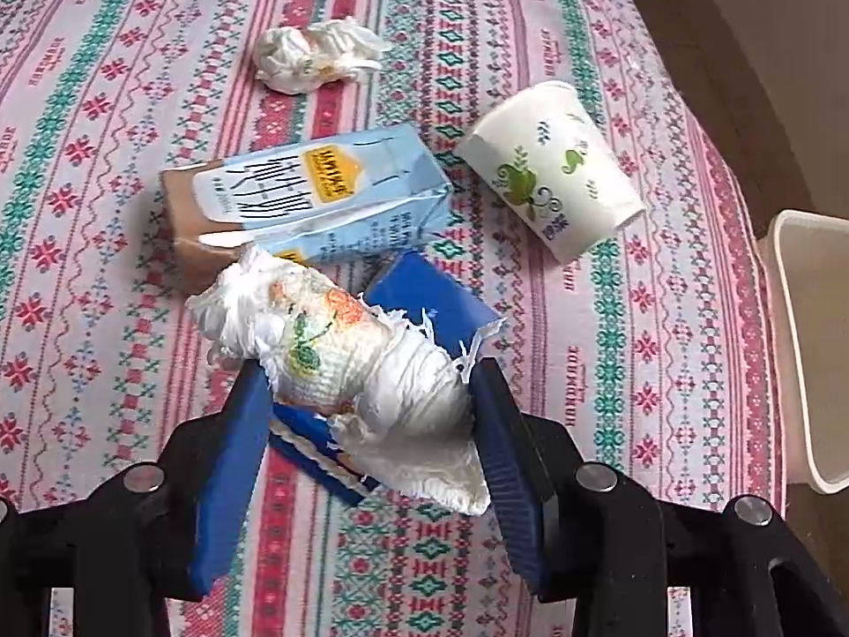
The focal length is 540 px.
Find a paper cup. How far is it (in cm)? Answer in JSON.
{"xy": [536, 149], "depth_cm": 24.9}
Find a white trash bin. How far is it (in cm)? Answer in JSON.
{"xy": [805, 244], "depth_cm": 38.1}
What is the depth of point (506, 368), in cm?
25.3
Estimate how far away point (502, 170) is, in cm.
25.6
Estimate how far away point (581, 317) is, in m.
0.269
